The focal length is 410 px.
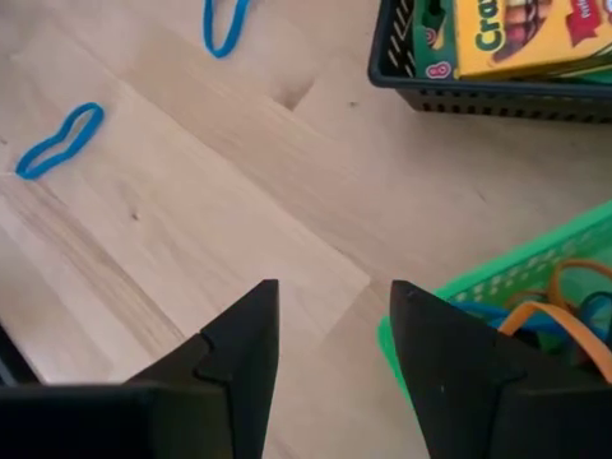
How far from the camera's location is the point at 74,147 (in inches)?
11.33

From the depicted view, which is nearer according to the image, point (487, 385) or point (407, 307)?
point (487, 385)

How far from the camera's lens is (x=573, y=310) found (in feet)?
0.579

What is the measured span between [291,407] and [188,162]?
0.156 m

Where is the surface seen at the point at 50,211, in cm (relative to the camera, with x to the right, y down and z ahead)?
(-18.0, -1.3, 28.8)

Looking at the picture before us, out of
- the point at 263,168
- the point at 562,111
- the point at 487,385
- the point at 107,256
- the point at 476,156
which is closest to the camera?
the point at 487,385

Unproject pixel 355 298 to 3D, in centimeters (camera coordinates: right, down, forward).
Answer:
(2.5, 3.5, 21.2)

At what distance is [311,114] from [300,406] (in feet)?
0.522

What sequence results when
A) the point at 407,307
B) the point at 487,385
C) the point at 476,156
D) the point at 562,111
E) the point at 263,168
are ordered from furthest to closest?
the point at 263,168
the point at 476,156
the point at 562,111
the point at 407,307
the point at 487,385

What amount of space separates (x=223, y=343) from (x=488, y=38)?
0.539ft

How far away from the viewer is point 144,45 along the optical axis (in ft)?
0.942

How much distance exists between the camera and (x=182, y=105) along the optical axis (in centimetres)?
26.7

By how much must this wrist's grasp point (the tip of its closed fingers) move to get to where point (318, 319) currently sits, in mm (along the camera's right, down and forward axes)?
(-3, 29, 107)

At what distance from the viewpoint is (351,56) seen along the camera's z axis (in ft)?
0.775

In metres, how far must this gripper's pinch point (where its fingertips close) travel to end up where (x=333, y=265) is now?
0.109

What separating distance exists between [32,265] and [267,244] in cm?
17.8

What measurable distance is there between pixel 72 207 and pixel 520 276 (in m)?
0.276

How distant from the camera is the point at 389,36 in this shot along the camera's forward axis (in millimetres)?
177

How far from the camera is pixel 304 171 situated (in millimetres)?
233

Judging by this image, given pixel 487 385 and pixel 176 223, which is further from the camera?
pixel 176 223

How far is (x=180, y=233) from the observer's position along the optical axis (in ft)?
0.824

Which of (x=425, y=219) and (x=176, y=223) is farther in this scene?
(x=176, y=223)

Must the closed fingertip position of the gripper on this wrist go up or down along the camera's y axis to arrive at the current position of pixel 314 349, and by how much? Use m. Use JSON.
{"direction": "down", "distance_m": 0.044}

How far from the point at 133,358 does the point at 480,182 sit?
219 millimetres

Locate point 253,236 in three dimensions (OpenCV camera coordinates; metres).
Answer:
(-0.030, 0.004, 0.236)

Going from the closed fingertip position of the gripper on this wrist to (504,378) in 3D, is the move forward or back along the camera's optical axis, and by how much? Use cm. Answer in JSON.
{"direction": "back", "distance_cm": 4.8}

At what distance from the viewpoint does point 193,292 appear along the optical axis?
0.242 m
